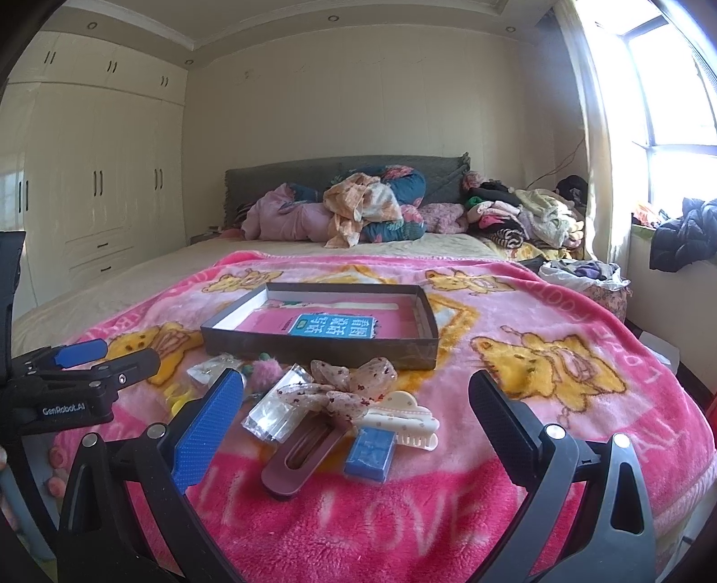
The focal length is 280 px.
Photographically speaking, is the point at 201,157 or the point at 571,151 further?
the point at 201,157

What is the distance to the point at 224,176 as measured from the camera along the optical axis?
7.919 ft

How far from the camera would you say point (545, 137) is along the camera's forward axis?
1904 millimetres

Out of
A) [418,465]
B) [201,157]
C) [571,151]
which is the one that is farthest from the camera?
[201,157]

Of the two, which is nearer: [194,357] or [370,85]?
[194,357]

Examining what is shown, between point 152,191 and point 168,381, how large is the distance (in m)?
2.797

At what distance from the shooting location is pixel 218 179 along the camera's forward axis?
2431mm

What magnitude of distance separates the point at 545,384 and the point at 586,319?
0.247 m

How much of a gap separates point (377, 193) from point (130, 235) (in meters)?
2.253

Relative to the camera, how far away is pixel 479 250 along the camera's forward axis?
1.118 m

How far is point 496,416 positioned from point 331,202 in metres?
1.429

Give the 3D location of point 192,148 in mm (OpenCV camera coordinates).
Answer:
(-1811, -1576, 2344)

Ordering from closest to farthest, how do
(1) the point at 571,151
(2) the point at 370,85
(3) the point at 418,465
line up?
(3) the point at 418,465 → (1) the point at 571,151 → (2) the point at 370,85

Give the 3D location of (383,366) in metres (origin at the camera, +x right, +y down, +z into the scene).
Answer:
(0.023, 0.069, 0.247)

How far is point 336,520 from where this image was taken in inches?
5.43

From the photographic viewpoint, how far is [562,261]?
4.392 feet

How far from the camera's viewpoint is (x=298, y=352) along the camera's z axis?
309 mm

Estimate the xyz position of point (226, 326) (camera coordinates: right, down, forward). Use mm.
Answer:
(-200, 52, 386)

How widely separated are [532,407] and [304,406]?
209 mm

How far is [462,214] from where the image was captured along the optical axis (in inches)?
69.98

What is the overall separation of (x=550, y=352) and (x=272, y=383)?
1.111 feet

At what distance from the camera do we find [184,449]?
61mm

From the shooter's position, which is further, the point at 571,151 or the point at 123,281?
the point at 571,151
